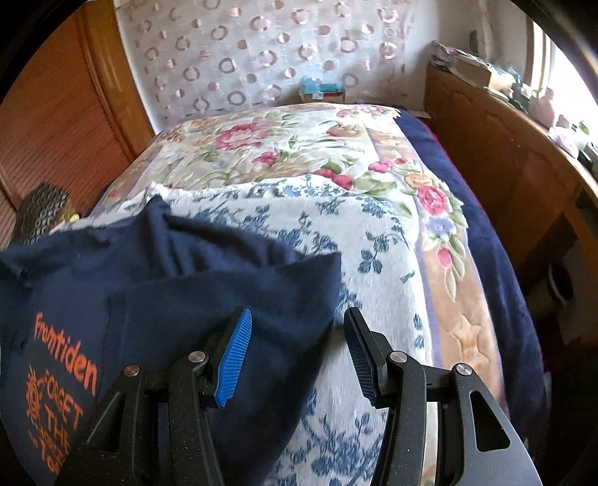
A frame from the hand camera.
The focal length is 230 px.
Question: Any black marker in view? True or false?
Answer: False

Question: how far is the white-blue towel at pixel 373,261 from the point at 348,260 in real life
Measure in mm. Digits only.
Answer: 16

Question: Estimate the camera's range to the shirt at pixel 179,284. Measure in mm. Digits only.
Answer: 135

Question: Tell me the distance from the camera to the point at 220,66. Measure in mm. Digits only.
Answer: 1250

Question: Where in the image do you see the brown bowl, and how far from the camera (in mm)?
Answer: Not in the image

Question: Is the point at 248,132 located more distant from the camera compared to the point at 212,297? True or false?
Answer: True

